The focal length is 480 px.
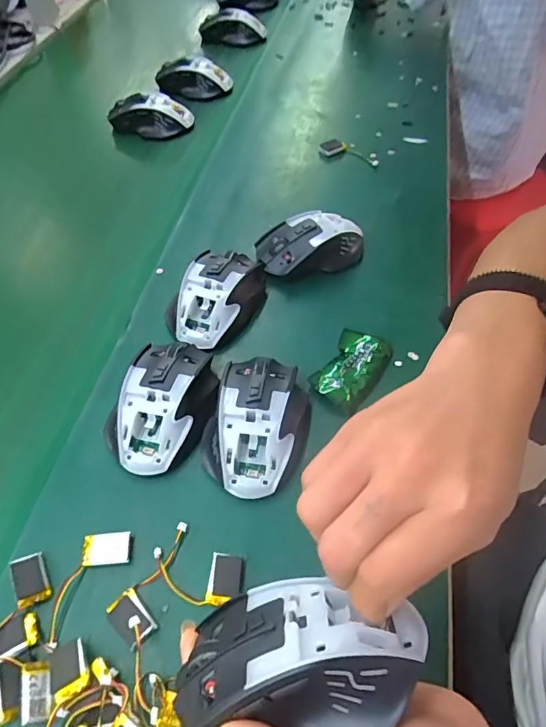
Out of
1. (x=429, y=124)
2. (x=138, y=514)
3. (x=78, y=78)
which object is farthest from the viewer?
(x=78, y=78)

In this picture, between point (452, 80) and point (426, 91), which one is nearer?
point (426, 91)

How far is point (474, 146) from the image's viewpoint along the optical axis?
0.92 m

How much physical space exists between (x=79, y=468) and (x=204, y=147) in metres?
0.52

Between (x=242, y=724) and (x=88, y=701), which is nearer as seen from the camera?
(x=242, y=724)

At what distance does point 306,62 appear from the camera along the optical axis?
2.638 feet

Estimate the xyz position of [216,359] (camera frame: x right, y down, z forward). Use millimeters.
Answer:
(-51, -4, 433)

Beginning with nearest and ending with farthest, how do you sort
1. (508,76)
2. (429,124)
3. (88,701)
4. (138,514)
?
(88,701) < (138,514) < (429,124) < (508,76)

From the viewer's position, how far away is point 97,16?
1.27 meters

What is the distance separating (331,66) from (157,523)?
2.612 feet

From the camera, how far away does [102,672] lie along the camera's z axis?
285mm

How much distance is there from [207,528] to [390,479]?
0.20 metres

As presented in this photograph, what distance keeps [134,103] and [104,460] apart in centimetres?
54.7

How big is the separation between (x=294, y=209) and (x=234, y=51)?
1.833 feet

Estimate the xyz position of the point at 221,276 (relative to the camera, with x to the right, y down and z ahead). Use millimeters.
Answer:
(-48, -80, 445)

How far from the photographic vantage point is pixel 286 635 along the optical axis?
0.21 metres

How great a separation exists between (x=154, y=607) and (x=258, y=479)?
0.11 meters

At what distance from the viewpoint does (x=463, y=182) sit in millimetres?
976

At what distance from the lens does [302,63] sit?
31.72 inches

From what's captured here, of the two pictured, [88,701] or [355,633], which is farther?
[88,701]

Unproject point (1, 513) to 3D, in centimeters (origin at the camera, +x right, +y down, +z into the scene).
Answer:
(-47.8, 26.3, 84.7)

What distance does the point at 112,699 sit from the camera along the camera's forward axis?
274mm

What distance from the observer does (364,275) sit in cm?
50.7
